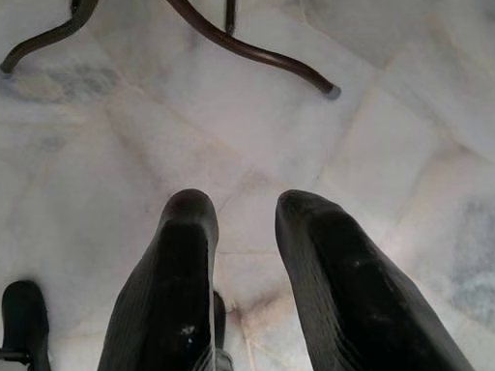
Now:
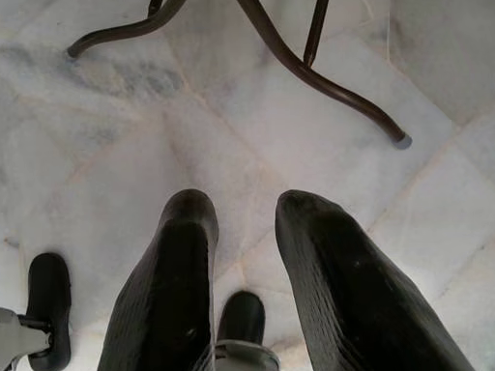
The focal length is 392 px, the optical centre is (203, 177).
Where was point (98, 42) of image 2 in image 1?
[27, 52]
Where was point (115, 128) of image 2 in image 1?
[62, 133]
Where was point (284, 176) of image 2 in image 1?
[234, 146]
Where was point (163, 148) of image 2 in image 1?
[113, 143]
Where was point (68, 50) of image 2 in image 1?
[0, 67]
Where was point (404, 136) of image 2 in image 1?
[332, 87]
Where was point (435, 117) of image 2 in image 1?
[357, 65]
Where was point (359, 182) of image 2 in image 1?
[302, 137]
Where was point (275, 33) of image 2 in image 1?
[190, 7]
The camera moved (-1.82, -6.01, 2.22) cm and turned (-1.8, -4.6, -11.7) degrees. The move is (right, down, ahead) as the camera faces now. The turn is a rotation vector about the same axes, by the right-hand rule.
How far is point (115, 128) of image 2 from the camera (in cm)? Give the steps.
Same point in image 1: (62, 133)
Lens distortion: small
With the camera's turn undone = (62, 133) rotated by (1.8, 4.6, 11.7) degrees = (109, 98)
Shift in y = 98 - 128 = -30 px
Pixels from centre = 98 - 177 = -79 px
Depth = (focal length * move down - pixels from centre * move ahead) / shift = (392 * (-6.01) - (-79) * 2.22) / (-30) = (-2355.92 - (-175.38)) / (-30) = -2180.54 / (-30) = 72.7 cm
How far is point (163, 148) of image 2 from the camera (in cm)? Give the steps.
Same point in image 1: (113, 143)
Lens distortion: small
With the camera's turn undone = (113, 143) rotated by (1.8, 4.6, 11.7) degrees = (155, 117)
Shift in y = 117 - 148 = -31 px
Pixels from centre = 117 - 177 = -60 px
Depth = (focal length * move down - pixels from centre * move ahead) / shift = (392 * (-6.01) - (-60) * 2.22) / (-31) = (-2355.92 - (-133.2)) / (-31) = -2222.72 / (-31) = 71.7 cm
